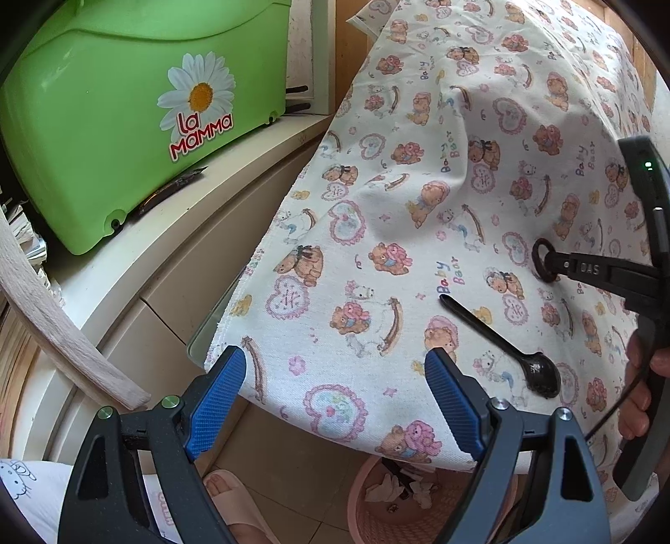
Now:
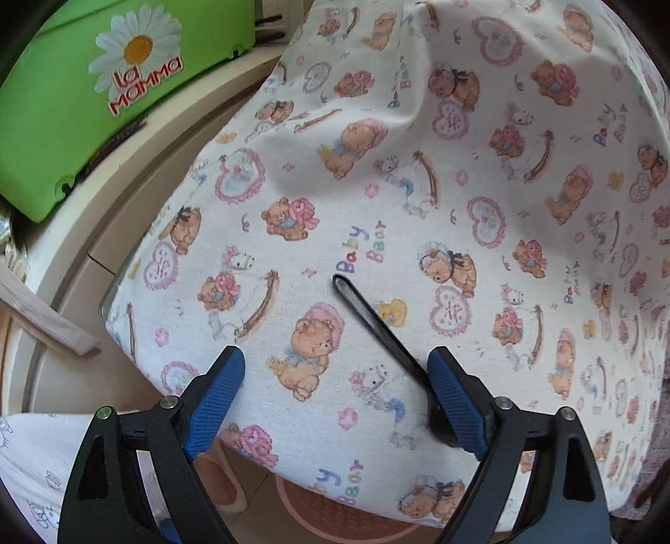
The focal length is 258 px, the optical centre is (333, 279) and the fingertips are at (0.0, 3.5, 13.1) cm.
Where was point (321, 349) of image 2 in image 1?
[447, 348]
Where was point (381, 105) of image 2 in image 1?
[436, 170]
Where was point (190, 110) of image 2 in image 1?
[249, 167]
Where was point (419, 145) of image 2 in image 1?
[465, 199]
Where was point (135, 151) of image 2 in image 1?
[203, 197]
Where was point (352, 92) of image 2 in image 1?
[407, 160]
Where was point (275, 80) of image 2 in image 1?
[328, 147]
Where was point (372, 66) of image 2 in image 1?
[419, 139]
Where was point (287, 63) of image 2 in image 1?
[339, 132]
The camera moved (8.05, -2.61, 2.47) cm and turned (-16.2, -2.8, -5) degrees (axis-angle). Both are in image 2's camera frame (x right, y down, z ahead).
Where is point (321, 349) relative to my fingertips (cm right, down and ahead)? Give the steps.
Match in image 1: (447, 348)
Lens distortion: too large to triangulate
Depth by eye ≈ 12.0 cm
Right of the camera ≈ -0.6 cm
Down from the camera ≈ 3.4 cm
From the fingertips = (right, down, depth) - fingertips = (-0.6, 3.4, 12.0) - (0.0, 3.5, 13.1) = (-0.6, -0.1, -1.1) cm
Is that point where the fingertips would close? yes
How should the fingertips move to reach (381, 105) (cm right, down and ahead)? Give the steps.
Match in image 1: (436, 170)
Lens distortion: too large to triangulate
Depth by eye ≈ 14.1 cm
Right of the camera ≈ 3.2 cm
Down from the camera ≈ -11.6 cm
From the fingertips = (right, down, depth) - fingertips = (3.2, -11.6, 14.1) - (0.0, 3.5, 13.1) = (3.2, -15.1, 1.0) cm
Is that point where the fingertips would close? no
